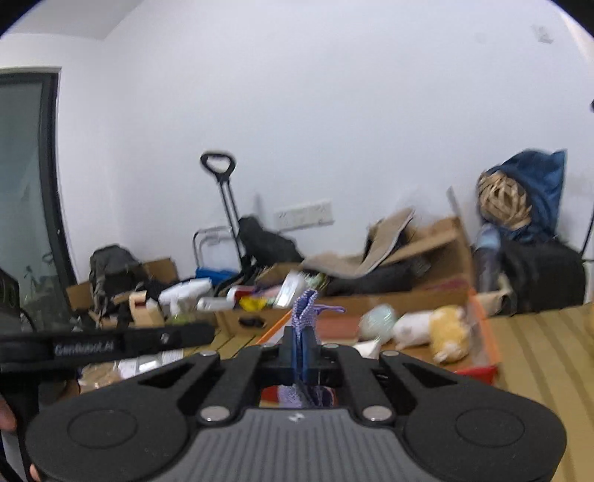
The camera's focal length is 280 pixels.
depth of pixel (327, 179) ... 1050 mm
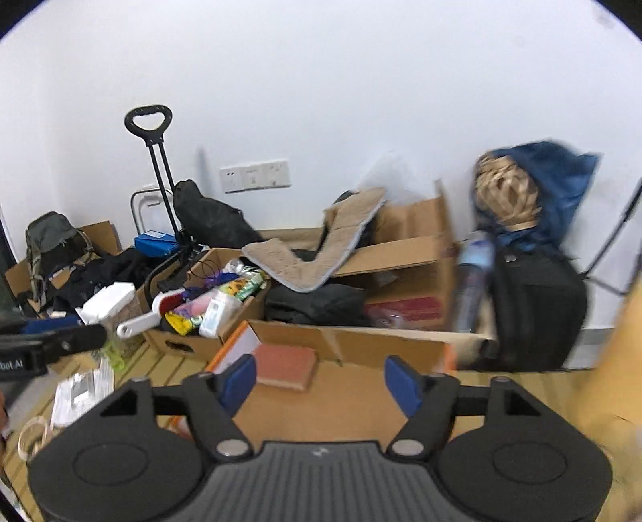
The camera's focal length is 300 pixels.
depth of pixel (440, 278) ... 548 mm
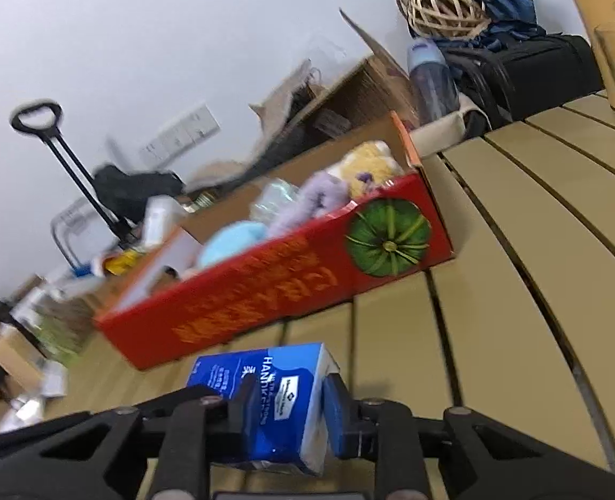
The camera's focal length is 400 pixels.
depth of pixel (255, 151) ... 624 mm
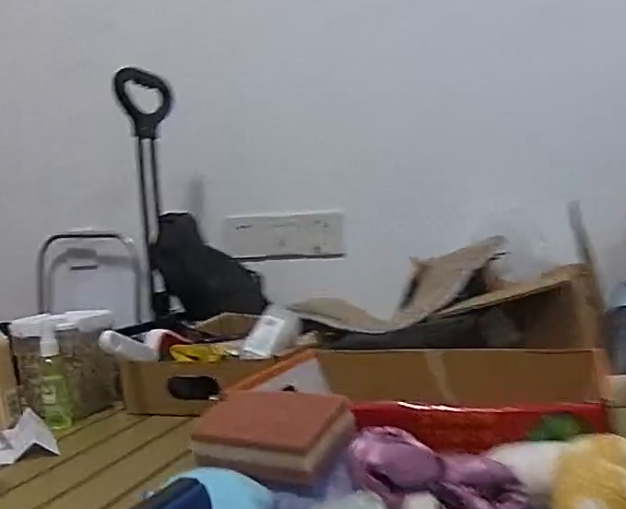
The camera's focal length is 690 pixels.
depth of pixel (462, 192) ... 1300 mm
